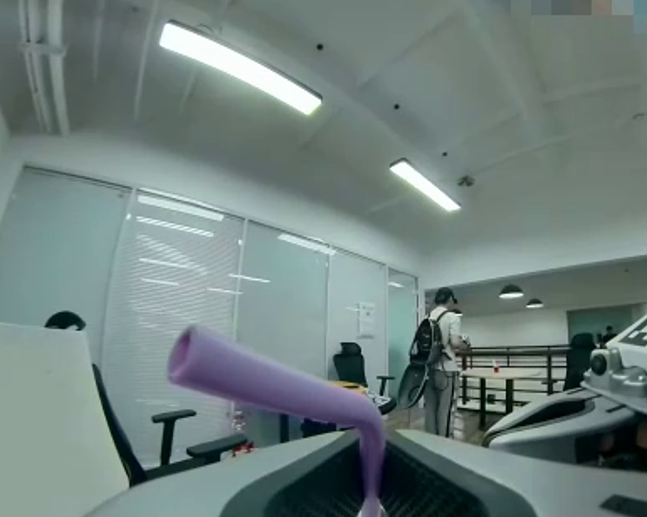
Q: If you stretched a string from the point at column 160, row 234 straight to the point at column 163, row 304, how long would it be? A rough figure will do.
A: 0.6 m
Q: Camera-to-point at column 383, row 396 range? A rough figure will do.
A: 2.5 m
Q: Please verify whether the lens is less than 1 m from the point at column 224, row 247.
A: no
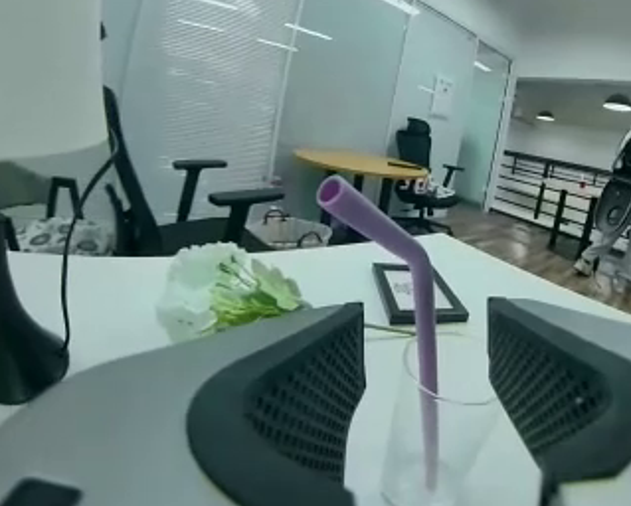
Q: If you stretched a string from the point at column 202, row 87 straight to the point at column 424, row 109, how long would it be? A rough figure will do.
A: 2.1 m
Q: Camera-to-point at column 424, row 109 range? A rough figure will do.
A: 2.6 m
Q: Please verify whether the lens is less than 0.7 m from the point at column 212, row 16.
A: no
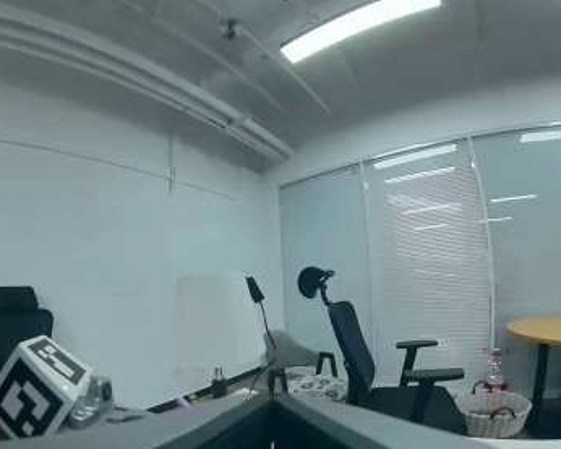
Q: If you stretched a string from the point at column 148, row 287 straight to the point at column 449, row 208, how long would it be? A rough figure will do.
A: 2.7 m
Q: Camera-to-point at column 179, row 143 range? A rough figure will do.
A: 2.5 m
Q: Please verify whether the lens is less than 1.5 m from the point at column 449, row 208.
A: no
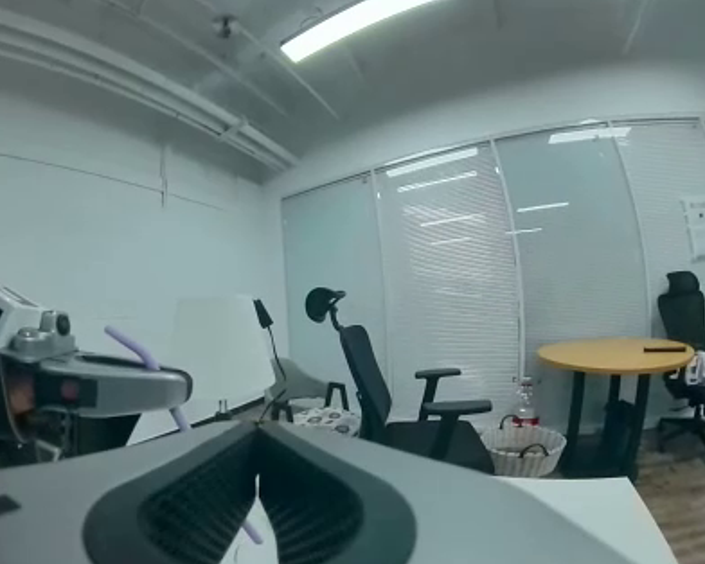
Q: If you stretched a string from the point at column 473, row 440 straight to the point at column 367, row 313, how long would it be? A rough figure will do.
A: 1.5 m
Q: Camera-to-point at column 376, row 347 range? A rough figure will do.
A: 2.5 m
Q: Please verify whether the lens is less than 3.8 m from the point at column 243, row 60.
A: yes
